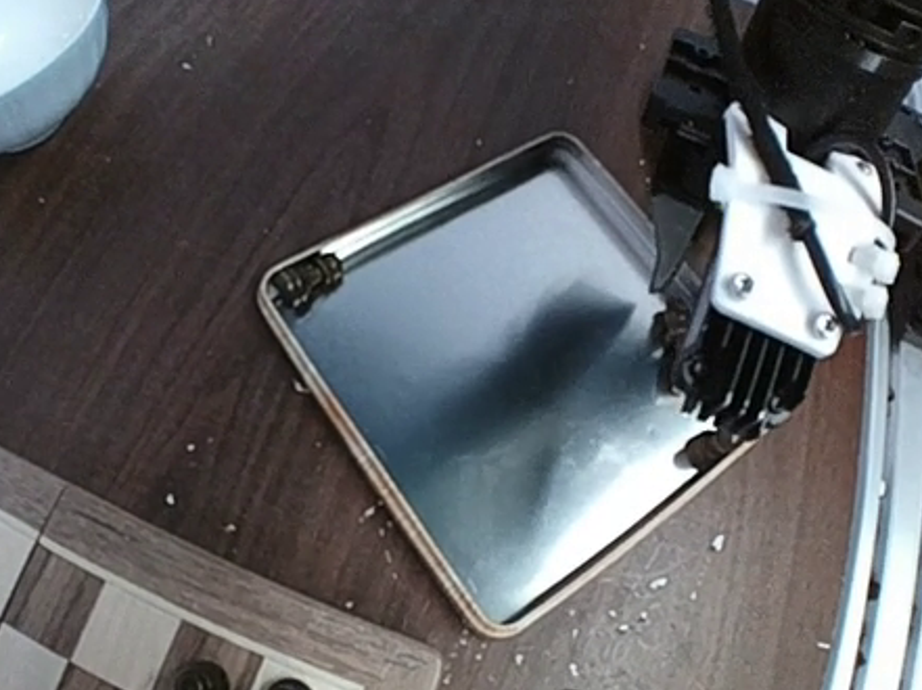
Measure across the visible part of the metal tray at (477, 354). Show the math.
True size ~ 17.1 cm
Edge pixels: (411, 204), (635, 540)
Apparent size = sqrt((635 - 411)**2 + (540 - 204)**2) = 404 px
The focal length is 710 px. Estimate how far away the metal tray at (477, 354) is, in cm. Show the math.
Distance from the camera = focal length * true size / apparent size = 710 * 17.1 / 404 = 30.1 cm
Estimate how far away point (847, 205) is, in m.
0.17
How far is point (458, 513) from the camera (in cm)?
25.7
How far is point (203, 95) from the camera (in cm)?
33.2
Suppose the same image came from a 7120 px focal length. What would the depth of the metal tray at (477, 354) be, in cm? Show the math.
Distance from the camera = focal length * true size / apparent size = 7120 * 17.1 / 404 = 301.4 cm
